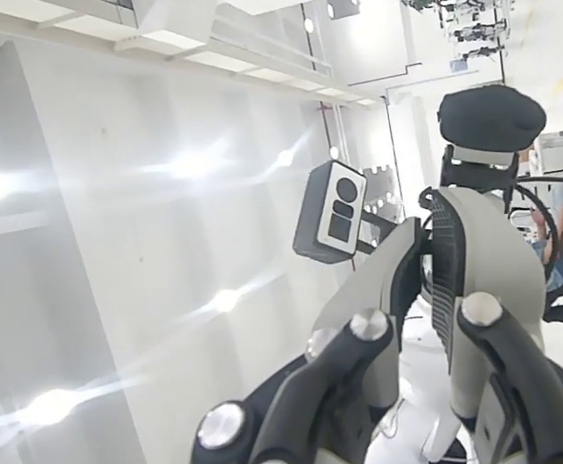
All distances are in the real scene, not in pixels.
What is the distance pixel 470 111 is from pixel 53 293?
528.8 centimetres

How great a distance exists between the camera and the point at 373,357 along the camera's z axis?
0.266 feet

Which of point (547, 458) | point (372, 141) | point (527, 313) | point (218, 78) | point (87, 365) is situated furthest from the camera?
point (372, 141)

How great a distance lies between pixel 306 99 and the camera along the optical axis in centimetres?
744.1

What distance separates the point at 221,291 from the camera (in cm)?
579.6

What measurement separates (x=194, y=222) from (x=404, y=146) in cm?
381.6

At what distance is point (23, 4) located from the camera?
16.212ft

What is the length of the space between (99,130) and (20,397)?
2.70 meters

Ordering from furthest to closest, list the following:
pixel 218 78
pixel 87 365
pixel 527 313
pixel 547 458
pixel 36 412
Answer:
pixel 218 78 > pixel 87 365 > pixel 36 412 > pixel 527 313 > pixel 547 458

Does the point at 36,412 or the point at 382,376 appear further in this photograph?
the point at 36,412

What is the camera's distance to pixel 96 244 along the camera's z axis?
16.439 ft

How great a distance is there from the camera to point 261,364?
6056 mm

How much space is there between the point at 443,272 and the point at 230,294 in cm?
583.7

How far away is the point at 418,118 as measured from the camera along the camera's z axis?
6.91 metres

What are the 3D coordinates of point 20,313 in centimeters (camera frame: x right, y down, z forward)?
(-221.8, 72.8, 480.6)

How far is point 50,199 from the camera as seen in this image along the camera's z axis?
4.97 meters

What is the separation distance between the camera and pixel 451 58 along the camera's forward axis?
638.0 cm

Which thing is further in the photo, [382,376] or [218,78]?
[218,78]

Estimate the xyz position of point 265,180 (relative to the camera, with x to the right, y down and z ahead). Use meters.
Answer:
(-0.158, -0.801, 6.493)

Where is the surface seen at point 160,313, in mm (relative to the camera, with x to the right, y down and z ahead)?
(-1219, 907, 5267)

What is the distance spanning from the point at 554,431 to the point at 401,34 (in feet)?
25.65

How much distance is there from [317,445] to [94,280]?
5179 millimetres

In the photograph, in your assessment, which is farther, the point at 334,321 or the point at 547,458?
the point at 334,321
